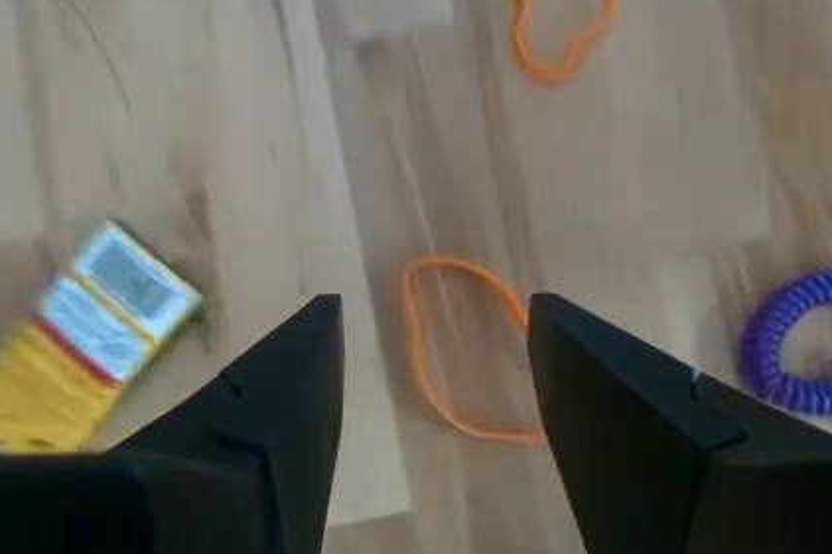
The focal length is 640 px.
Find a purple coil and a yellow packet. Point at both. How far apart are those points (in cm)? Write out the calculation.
Purple coil: pixel (823, 397), depth: about 19.0 cm
Yellow packet: pixel (119, 302), depth: about 18.0 cm
Difference in the image plane: about 20.8 cm
Depth difference = 19.0 - 18.0 = 1.0 cm
Straight-line distance = sqrt(difference in the image plane^2 + depth difference^2) = sqrt(20.8^2 + 1.0^2) = 20.8 cm
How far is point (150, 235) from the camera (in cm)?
19.6
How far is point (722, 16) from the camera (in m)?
0.209
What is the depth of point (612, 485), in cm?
7.7
